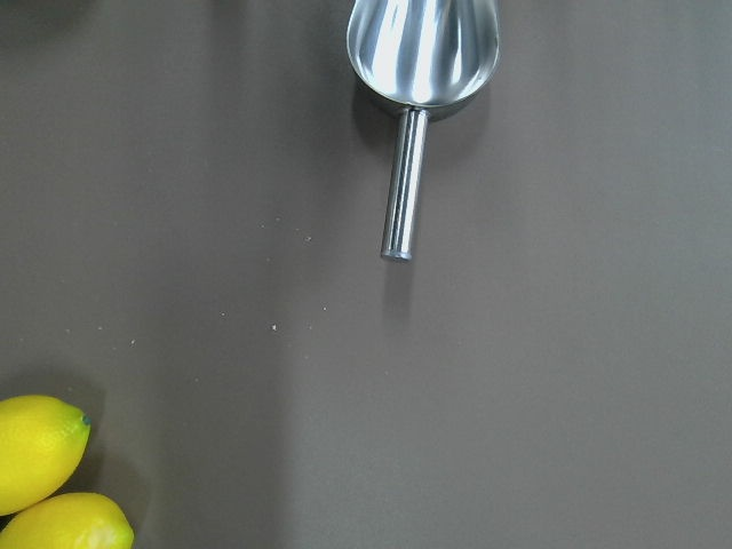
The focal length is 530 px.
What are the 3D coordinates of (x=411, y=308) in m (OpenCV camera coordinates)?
(0.030, 0.024, 0.365)

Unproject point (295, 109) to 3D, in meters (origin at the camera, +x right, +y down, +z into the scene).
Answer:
(-0.050, -0.115, 0.370)

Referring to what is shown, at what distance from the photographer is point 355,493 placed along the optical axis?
14.16 inches

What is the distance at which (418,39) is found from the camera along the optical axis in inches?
13.87

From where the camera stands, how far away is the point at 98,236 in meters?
0.366

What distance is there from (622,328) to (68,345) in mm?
382

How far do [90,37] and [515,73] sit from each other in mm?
300

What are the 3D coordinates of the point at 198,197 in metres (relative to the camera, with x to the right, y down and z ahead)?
(-0.117, -0.053, 0.368)

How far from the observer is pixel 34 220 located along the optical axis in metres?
0.367

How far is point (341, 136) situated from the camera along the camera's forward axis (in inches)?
14.55

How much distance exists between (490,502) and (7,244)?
0.377 metres

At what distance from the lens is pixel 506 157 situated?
1.211 feet

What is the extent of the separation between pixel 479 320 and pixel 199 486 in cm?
22.2

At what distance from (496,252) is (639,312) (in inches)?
4.20

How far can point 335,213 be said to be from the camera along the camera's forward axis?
1.205 feet

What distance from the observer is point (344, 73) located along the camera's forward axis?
0.372 meters

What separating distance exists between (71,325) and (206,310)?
0.306 feet

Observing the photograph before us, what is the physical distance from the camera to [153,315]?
1.195 ft
